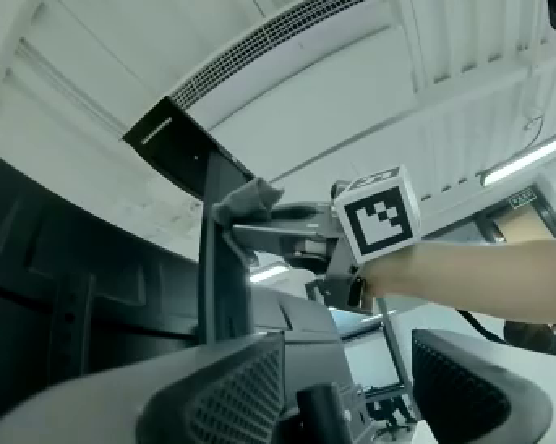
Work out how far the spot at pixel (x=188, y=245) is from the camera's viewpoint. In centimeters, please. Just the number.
244.8
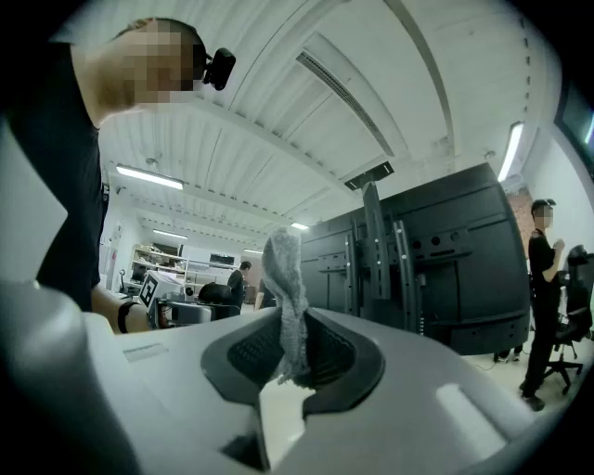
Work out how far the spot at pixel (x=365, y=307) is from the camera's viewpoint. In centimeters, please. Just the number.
54.7
